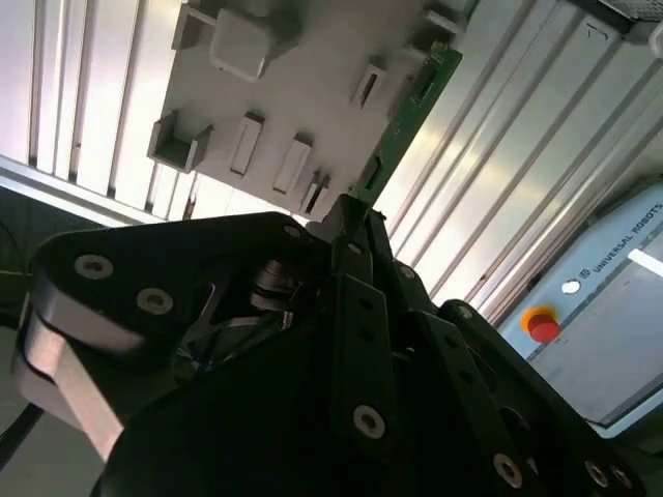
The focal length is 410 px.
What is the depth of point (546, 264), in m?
0.432
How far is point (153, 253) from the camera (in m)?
0.085
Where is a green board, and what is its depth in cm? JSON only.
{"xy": [438, 67], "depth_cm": 15.8}
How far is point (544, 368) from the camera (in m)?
0.470
